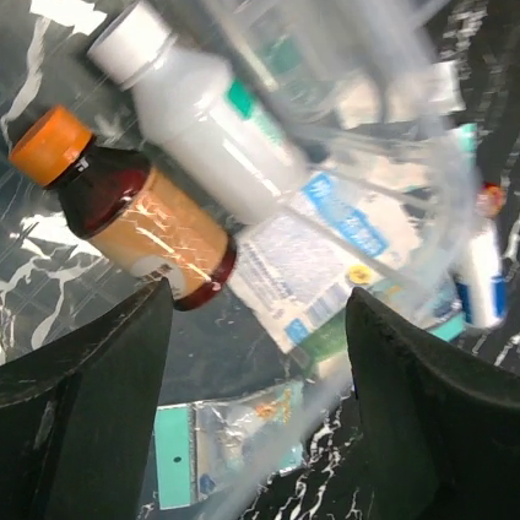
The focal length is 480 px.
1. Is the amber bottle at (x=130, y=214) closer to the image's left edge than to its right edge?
yes
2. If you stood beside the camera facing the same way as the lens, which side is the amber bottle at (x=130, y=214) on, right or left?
left
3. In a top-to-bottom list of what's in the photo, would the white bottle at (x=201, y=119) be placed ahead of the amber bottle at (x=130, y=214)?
yes
